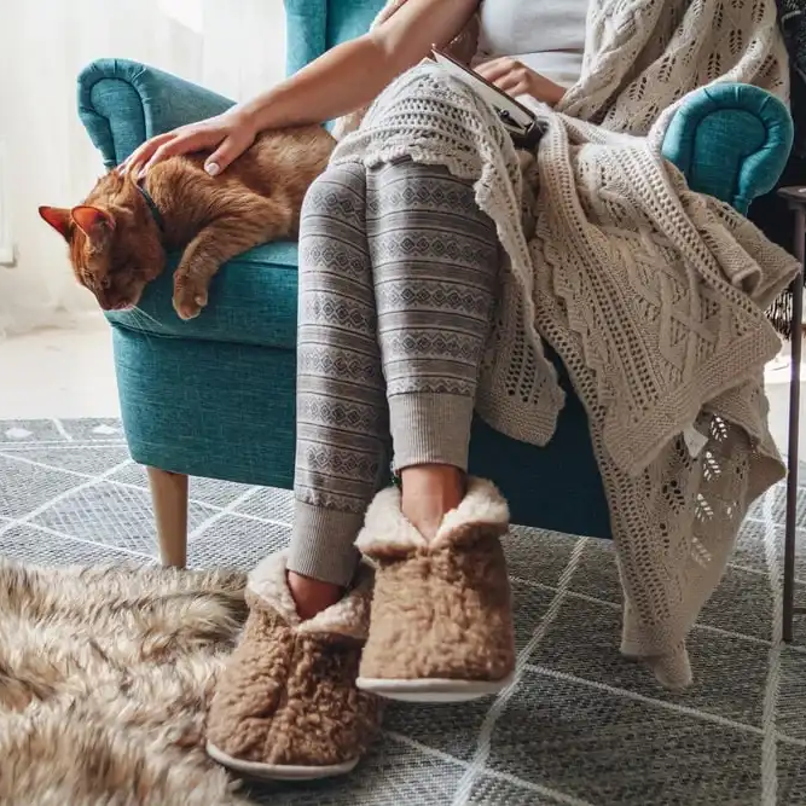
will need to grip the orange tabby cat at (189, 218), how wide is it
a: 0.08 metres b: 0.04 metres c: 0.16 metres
c
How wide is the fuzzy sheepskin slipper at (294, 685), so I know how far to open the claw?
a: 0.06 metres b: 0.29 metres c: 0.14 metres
c
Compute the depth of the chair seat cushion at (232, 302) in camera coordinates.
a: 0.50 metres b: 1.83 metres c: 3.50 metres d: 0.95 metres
b
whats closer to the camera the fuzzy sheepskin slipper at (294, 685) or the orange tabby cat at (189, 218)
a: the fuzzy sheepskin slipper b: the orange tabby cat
a
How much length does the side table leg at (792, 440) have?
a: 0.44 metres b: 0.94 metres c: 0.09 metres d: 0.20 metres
a
